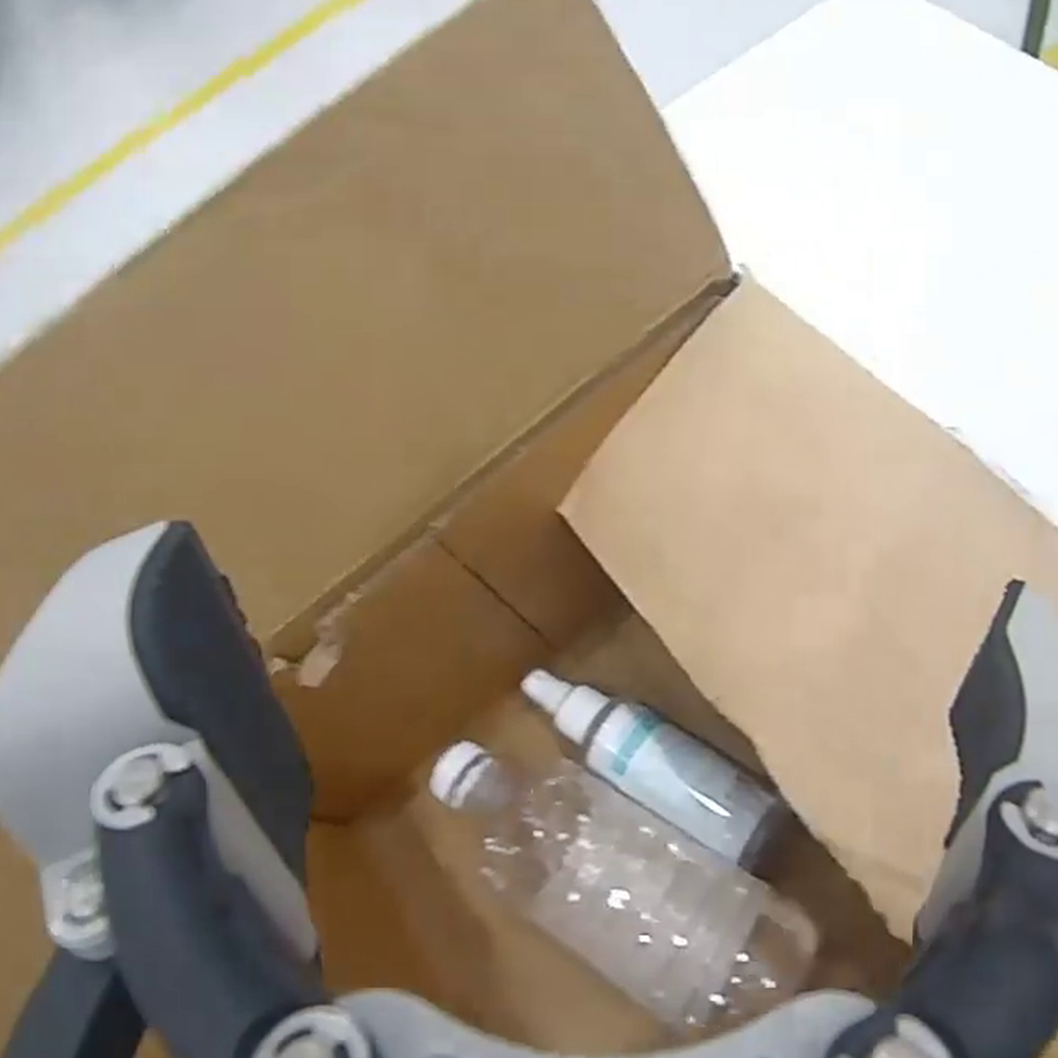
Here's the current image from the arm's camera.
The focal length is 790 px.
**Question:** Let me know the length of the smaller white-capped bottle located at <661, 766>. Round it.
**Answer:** about 14 centimetres

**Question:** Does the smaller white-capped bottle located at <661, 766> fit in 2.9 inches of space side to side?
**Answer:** yes

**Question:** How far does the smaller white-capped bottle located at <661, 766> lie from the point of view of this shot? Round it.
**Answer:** about 35 centimetres

